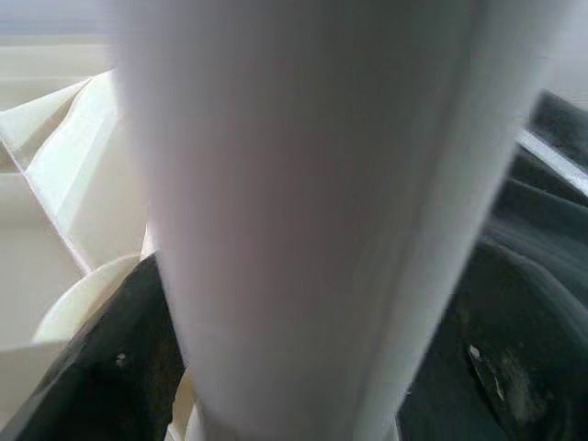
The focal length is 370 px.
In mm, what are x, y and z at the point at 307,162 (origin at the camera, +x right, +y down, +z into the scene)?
(2, -7, 51)

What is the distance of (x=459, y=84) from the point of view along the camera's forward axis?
0.266ft

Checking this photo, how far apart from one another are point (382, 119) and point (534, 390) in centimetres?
5.0

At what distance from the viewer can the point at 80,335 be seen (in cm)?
6.1

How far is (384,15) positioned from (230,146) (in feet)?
0.09

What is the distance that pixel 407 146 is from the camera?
5.9cm

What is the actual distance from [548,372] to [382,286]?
0.03m

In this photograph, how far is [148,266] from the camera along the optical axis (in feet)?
0.23

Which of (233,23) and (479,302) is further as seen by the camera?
(479,302)

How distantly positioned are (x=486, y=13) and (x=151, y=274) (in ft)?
0.28

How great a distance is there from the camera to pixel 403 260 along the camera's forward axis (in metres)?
0.07

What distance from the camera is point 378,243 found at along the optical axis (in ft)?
0.20

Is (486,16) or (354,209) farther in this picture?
(486,16)

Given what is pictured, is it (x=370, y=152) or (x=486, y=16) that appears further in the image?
(x=486, y=16)

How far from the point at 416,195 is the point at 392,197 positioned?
0.035 feet

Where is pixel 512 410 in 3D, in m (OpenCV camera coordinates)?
(0.038, 0.034, 0.064)

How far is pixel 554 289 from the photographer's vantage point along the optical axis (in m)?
0.06

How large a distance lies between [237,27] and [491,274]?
0.06 metres

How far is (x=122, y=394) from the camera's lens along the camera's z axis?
0.06m

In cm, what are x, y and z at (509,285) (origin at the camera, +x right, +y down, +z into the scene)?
(3.8, 1.2, 6.5)

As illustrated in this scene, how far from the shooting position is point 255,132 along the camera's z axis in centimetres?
5.1
